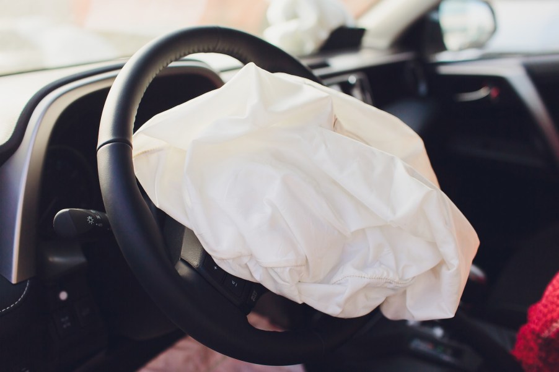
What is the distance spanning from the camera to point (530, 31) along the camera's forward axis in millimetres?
1865

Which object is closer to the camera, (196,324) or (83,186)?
(196,324)

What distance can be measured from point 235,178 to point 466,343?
2.45ft

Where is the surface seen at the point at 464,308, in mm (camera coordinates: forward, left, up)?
(1160, -464, -308)

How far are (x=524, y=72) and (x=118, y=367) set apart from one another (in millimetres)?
1580

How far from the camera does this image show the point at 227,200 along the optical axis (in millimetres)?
517

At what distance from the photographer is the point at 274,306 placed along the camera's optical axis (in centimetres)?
109

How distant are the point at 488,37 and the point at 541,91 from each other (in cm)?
39

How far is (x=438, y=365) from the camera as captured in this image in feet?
3.67

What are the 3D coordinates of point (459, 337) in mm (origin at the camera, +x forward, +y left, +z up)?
(1040, -405, -341)

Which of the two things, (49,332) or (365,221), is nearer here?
(365,221)

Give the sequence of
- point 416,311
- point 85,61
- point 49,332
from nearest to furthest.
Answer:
point 416,311 → point 49,332 → point 85,61

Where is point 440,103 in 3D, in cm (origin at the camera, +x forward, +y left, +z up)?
(189, -66, 34)

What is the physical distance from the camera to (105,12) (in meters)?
1.21

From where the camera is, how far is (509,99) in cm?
169

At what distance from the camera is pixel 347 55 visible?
163 cm

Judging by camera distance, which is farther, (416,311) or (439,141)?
(439,141)

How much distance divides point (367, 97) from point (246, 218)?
3.46 ft

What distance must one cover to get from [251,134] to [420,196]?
0.21 metres

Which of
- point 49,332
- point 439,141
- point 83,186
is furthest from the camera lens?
point 439,141

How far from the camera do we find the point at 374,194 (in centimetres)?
53

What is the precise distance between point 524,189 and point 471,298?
28.5 inches

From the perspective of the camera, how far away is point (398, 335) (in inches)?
47.7
